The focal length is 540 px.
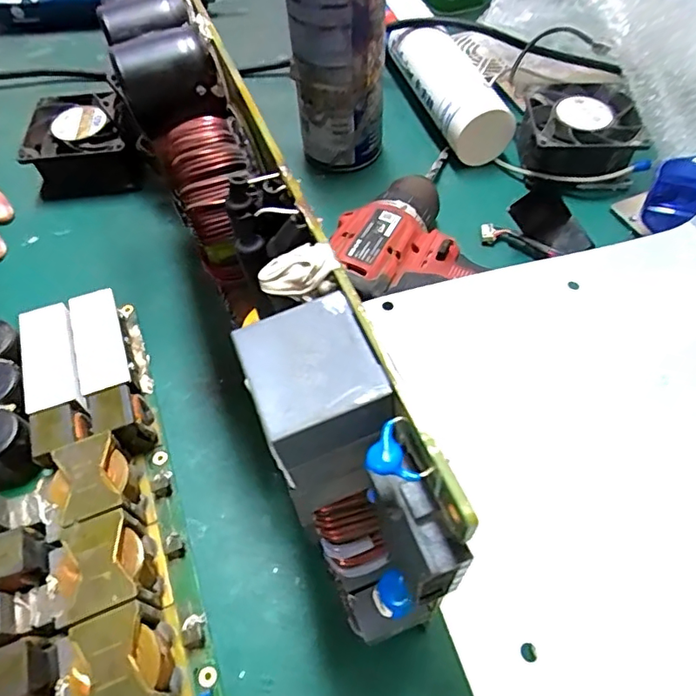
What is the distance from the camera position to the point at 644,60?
1.212 ft

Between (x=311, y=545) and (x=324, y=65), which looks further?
(x=324, y=65)

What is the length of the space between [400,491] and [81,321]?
271 mm

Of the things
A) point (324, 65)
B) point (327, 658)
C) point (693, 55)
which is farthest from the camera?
point (693, 55)

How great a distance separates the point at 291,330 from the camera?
0.348ft

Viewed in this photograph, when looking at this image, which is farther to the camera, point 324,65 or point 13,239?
point 13,239

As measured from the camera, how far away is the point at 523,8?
0.445 m

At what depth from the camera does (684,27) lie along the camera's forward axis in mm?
390

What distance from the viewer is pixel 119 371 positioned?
0.294m

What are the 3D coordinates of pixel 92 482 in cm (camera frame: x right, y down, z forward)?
(-12.2, 6.4, 25.6)

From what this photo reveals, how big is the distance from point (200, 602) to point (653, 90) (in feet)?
1.398

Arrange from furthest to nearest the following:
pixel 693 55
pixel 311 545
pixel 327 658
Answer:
1. pixel 693 55
2. pixel 311 545
3. pixel 327 658

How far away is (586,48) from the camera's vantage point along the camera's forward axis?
0.440 metres

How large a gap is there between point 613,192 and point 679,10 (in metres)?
0.136

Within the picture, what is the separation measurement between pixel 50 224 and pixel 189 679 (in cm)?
33.6

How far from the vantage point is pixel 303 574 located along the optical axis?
268 millimetres

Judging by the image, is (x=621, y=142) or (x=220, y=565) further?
(x=621, y=142)

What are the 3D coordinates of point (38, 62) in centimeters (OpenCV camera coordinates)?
(-32.2, -29.7, 55.9)

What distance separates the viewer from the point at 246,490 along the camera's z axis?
292 millimetres

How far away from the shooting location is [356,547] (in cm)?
15.2

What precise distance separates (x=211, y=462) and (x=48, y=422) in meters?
0.086

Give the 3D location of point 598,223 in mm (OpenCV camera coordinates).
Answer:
(189, -94, 405)

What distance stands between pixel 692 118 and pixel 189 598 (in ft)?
1.489
